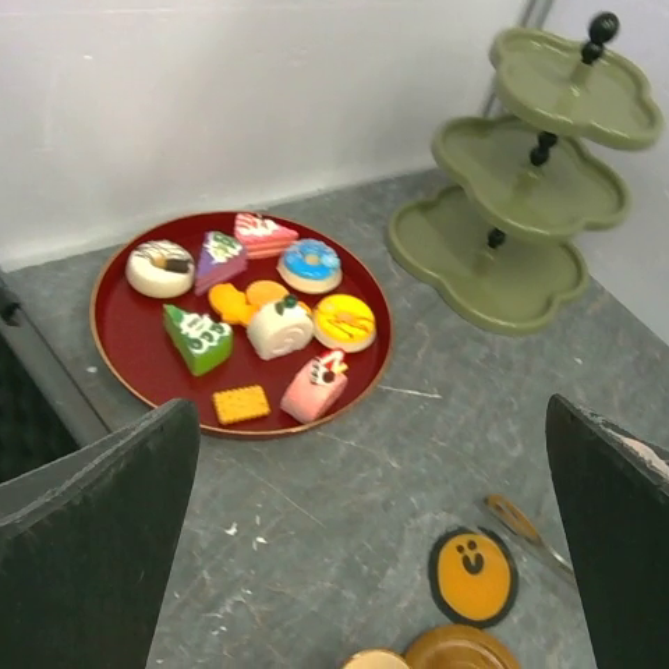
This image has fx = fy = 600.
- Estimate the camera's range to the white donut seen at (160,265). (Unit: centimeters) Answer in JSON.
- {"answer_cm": 61.2}
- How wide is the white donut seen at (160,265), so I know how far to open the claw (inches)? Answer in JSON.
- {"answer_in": 2.6}
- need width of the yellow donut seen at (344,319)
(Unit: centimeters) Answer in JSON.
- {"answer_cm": 6.2}
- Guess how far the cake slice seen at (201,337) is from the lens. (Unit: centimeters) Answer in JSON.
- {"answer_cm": 56.2}
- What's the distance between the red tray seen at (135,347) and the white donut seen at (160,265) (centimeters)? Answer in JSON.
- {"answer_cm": 9.1}
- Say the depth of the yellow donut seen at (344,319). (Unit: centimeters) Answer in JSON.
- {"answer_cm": 63.4}
